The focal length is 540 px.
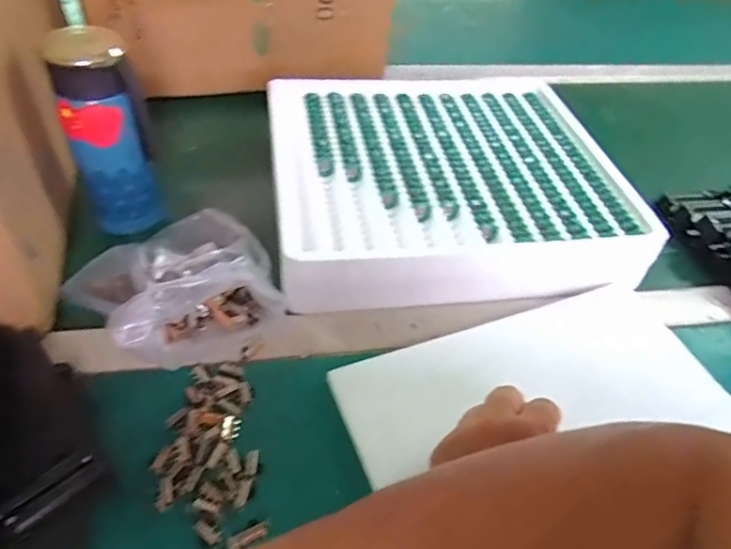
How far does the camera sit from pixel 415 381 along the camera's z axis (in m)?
0.383

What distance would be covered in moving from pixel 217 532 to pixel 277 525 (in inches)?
1.36

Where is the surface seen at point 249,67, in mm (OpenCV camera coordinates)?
(-136, -244, 635)

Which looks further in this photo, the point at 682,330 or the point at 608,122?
the point at 608,122

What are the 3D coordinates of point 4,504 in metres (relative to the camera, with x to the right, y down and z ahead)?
(-0.198, 0.126, 0.296)

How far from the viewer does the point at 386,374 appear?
383 millimetres

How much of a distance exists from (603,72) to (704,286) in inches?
16.49

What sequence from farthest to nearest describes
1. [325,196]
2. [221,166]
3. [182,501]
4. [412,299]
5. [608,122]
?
[608,122] > [221,166] > [325,196] > [412,299] > [182,501]

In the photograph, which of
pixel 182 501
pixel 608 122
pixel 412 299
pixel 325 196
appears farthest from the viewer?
pixel 608 122

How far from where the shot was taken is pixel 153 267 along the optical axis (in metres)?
0.398

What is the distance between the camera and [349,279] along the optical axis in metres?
0.411

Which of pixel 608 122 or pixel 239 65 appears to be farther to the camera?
pixel 608 122

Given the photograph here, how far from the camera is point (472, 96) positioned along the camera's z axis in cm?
61.9

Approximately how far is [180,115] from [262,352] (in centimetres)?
39.5

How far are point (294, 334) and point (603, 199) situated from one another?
0.308 metres

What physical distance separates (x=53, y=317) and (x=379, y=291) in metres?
0.250

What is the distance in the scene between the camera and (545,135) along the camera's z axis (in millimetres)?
567

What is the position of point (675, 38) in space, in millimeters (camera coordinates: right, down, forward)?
(543, -415, 948)

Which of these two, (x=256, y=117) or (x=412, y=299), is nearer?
(x=412, y=299)

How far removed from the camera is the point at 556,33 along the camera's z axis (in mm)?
994

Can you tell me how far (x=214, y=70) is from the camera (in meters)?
0.628

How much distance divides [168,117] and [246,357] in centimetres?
40.3

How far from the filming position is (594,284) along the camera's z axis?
0.466 meters
